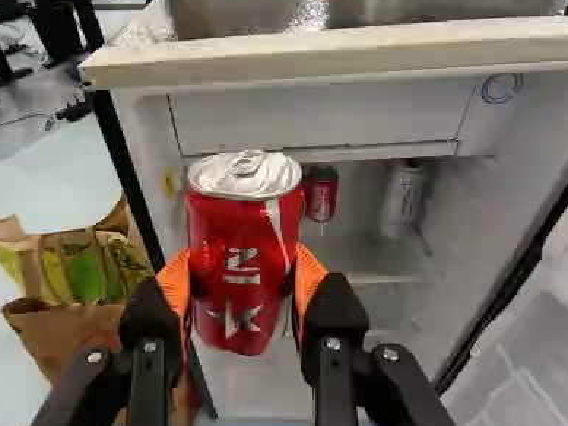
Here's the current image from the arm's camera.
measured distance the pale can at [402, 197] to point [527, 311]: 276 millimeters.
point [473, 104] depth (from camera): 406 millimeters.
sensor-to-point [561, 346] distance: 345 millimeters.
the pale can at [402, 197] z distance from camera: 616 millimeters.
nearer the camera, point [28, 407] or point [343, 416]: Point [343, 416].
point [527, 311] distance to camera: 371 millimeters.
